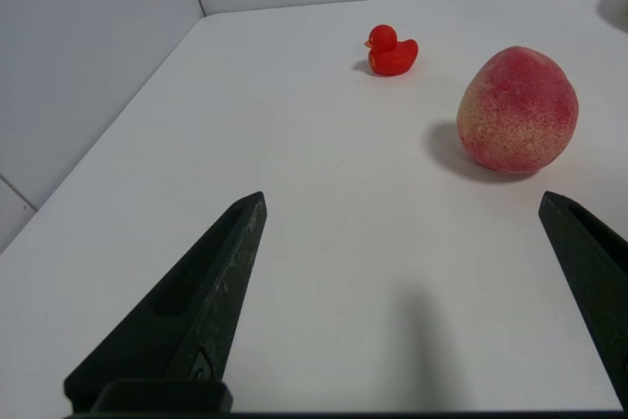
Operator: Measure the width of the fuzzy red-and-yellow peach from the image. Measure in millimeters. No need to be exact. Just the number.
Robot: 72
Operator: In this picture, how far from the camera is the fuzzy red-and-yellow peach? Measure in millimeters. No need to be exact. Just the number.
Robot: 220
